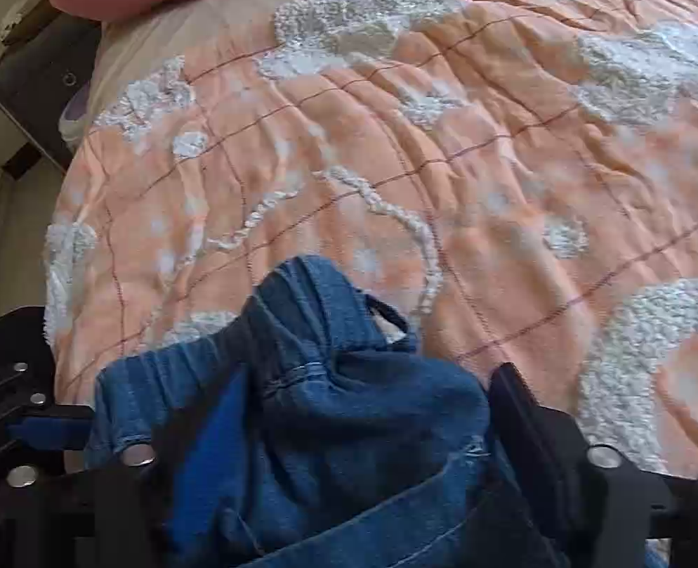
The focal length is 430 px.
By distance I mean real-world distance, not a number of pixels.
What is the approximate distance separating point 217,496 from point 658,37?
12.07 inches

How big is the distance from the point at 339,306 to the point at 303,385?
0.02 m

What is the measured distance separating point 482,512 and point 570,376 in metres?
0.07

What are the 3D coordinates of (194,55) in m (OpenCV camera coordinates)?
(-0.105, -0.150, 0.244)

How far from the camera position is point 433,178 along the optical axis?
0.558ft

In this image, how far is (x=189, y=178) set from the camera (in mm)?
207

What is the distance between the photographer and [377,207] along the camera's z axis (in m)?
0.17

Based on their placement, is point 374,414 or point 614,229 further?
point 614,229

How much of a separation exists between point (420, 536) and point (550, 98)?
19.0 cm

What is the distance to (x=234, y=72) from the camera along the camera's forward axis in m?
0.25

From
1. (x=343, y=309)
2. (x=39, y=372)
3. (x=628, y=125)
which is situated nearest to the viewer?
(x=343, y=309)

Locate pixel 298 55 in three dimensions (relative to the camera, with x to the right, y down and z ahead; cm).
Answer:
(-3.4, -14.4, 24.6)

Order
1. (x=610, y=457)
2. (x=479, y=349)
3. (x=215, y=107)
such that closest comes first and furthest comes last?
1. (x=610, y=457)
2. (x=479, y=349)
3. (x=215, y=107)

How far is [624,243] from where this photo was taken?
0.448ft

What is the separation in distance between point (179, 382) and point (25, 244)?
1.55m

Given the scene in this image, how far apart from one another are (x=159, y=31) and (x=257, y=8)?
0.12 meters

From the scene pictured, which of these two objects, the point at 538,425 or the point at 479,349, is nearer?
the point at 538,425

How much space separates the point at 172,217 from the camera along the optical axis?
198mm

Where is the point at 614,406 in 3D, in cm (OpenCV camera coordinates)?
(8.3, 4.0, 11.3)

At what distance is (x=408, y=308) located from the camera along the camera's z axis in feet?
0.48

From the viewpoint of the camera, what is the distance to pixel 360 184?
17.4cm

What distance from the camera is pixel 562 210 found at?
0.15 metres

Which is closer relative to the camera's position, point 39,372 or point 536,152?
point 536,152
